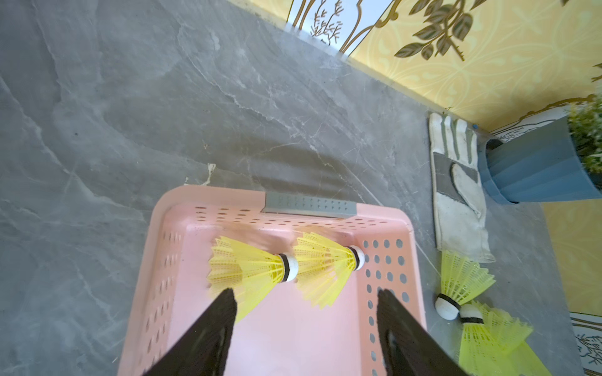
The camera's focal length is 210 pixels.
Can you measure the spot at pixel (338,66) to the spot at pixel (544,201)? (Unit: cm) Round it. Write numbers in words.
forty-four centimetres
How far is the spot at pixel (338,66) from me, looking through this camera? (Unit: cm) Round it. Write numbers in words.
thirty-four centimetres
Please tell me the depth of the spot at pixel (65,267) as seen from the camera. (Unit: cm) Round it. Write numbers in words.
sixteen centimetres
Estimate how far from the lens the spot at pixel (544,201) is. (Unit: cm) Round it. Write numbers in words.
thirty-eight centimetres
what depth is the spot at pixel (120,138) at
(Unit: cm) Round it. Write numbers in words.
nineteen centimetres
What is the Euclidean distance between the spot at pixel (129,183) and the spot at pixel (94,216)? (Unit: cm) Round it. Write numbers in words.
three centimetres
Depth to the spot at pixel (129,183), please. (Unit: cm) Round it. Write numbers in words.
nineteen centimetres
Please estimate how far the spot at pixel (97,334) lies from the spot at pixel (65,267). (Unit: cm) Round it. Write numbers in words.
five centimetres
